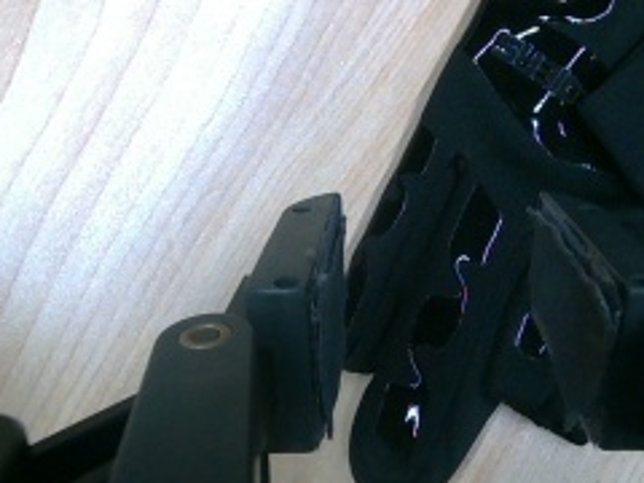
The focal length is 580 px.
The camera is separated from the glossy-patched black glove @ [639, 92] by 138 millimetres.
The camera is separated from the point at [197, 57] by 161 millimetres.
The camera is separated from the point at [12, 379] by 153 millimetres.
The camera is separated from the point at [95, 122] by 160 millimetres.
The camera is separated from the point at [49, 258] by 156 millimetres.
